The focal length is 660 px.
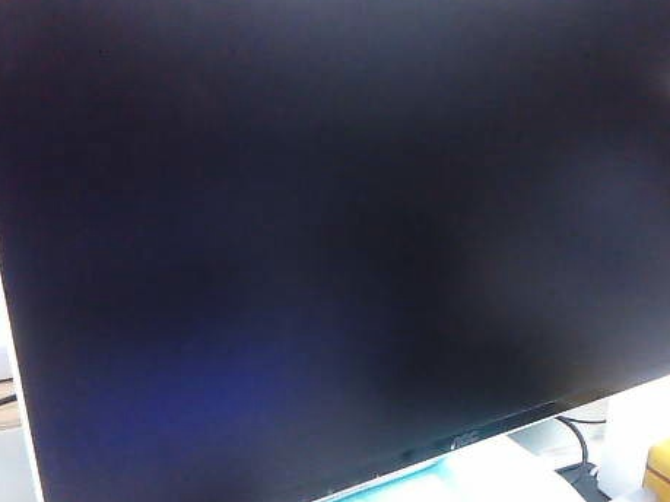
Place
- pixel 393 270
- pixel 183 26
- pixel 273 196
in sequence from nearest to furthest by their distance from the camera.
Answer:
pixel 183 26
pixel 273 196
pixel 393 270

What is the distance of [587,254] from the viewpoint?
464mm

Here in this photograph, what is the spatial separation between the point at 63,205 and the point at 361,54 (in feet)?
0.532

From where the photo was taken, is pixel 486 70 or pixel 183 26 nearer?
pixel 183 26

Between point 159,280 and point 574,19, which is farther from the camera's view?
point 574,19

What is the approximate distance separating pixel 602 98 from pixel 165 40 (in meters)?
0.275

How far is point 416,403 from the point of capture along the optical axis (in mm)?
432

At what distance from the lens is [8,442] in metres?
0.541

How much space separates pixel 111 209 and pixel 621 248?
0.352 metres

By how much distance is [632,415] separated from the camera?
24.00 inches

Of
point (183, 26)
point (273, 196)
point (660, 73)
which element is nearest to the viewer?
point (183, 26)

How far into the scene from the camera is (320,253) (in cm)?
36.9

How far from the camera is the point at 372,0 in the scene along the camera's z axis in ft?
1.126

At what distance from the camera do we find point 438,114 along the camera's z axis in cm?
37.8

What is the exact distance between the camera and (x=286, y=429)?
1.288ft

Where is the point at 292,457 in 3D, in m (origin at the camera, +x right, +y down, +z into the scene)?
(-0.026, 0.126, 0.400)

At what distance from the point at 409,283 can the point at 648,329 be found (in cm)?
24.3

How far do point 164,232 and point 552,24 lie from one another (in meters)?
0.255

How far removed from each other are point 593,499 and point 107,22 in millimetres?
617

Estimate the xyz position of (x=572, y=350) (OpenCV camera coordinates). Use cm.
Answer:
(17.9, 7.5, 48.7)

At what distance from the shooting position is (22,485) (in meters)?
0.555

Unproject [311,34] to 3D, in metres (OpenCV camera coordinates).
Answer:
(-0.011, -0.106, 0.334)
